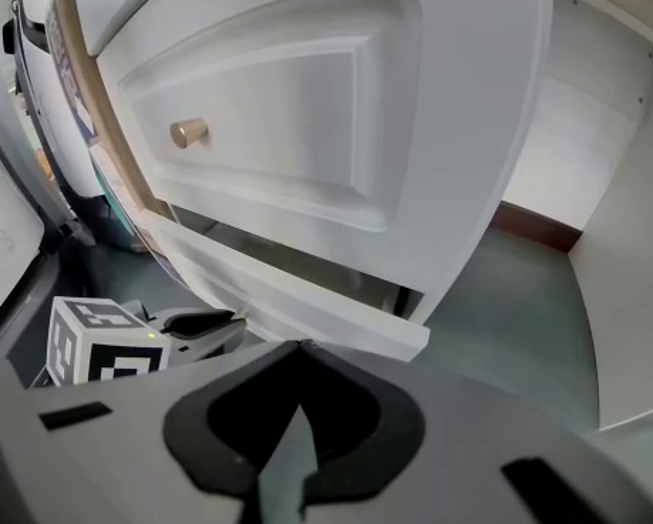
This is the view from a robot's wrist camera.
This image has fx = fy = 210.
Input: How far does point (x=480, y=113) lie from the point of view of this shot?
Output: I'd estimate 6.9 cm.
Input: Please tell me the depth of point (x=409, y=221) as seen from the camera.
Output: 12.3 cm or so.
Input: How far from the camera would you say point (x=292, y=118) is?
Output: It's about 10.4 cm away.
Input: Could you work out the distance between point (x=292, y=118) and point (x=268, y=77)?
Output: Roughly 2.7 cm in a straight line.
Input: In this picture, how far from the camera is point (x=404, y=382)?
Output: Estimated at 7.5 cm.
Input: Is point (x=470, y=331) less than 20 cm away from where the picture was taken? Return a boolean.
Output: False
